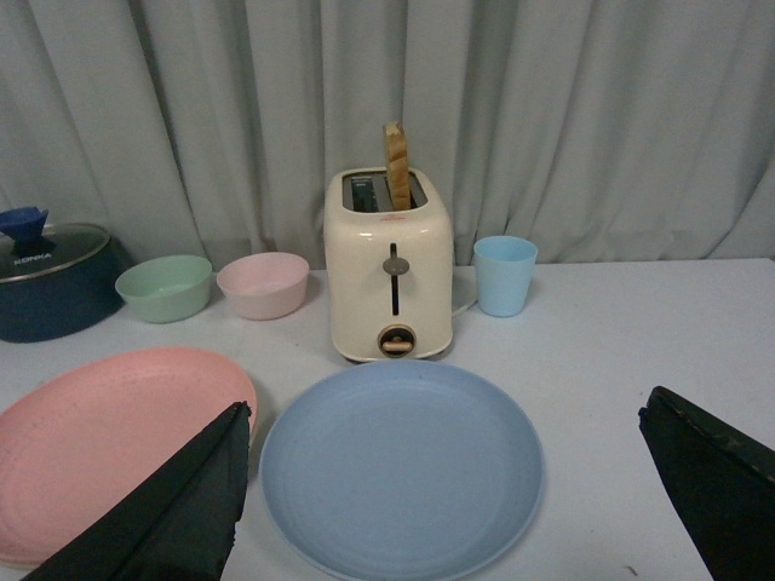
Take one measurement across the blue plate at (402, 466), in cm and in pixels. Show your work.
Real span ≈ 22.2 cm
Opposite edges: (260, 470), (543, 470)
Apparent span = 543 - 260 = 283 px
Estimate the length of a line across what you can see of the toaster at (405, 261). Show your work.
Real span ≈ 12.6 cm
Opposite edges: (327, 267), (453, 259)
Apparent span = √((453 - 327)² + (267 - 259)²) = 126 px
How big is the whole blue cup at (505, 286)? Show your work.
Real span ≈ 10.2 cm
Opposite edges: (505, 236), (505, 316)
Apparent span = 316 - 236 = 80 px
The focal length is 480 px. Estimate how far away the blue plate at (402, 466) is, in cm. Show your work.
Depth = focal length · real span / apparent span = 480 · 22.2 / 283 = 37.7 cm
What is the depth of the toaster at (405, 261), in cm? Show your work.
Depth = focal length · real span / apparent span = 480 · 12.6 / 126 = 48.0 cm
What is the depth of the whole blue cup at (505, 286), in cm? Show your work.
Depth = focal length · real span / apparent span = 480 · 10.2 / 80 = 61.2 cm
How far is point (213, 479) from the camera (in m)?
0.086
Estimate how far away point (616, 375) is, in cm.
50.3
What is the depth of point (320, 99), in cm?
58.1
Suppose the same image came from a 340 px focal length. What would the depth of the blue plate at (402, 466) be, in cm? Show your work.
Depth = focal length · real span / apparent span = 340 · 22.2 / 283 = 26.7 cm
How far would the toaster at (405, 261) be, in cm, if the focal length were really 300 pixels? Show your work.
Depth = focal length · real span / apparent span = 300 · 12.6 / 126 = 30.0 cm
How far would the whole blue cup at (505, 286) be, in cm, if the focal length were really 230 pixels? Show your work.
Depth = focal length · real span / apparent span = 230 · 10.2 / 80 = 29.3 cm
